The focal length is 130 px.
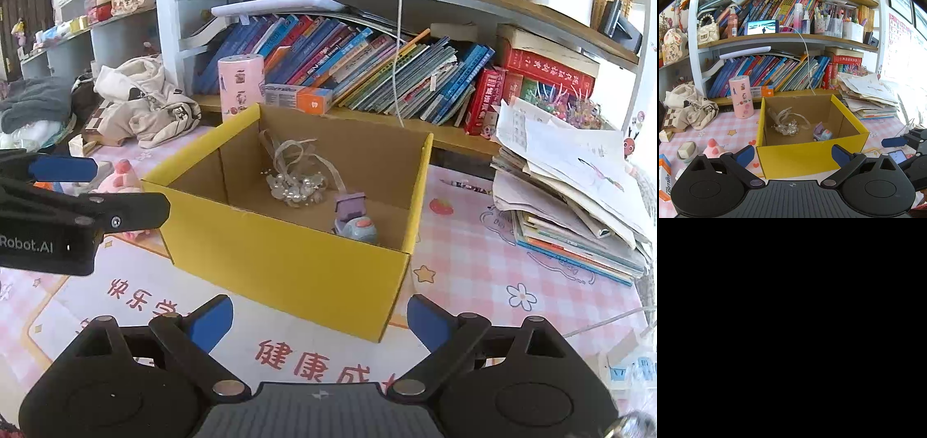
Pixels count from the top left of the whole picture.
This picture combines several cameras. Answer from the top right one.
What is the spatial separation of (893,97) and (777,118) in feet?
1.808

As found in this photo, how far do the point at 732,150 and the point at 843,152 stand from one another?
0.341m

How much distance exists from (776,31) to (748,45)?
0.790 ft

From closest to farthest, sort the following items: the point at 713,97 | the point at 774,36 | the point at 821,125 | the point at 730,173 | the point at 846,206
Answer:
1. the point at 846,206
2. the point at 730,173
3. the point at 821,125
4. the point at 774,36
5. the point at 713,97

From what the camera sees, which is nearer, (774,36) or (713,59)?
(774,36)

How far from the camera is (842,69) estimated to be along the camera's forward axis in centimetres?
67.0

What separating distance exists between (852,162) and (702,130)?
538 millimetres

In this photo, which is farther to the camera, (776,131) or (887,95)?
(887,95)

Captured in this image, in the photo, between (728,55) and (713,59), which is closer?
(728,55)

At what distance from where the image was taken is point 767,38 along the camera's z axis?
1.569 feet

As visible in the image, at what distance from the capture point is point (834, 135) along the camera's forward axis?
0.413 metres

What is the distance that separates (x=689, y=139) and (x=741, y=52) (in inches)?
15.99

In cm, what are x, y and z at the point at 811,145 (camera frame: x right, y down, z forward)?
(3.2, 5.4, 22.4)

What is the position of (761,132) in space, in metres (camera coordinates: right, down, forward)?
(-0.068, 0.034, 0.256)

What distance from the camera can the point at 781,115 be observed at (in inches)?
16.11

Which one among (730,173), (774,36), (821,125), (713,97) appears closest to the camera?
(730,173)

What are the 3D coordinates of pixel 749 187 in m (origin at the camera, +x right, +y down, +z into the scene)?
(-0.023, 0.037, 0.054)

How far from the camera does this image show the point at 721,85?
55.3cm

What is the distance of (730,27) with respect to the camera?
378mm

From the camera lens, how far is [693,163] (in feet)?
0.213

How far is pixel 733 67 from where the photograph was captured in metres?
0.526

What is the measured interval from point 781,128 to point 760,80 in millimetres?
304

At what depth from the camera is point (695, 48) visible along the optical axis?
35.5 cm
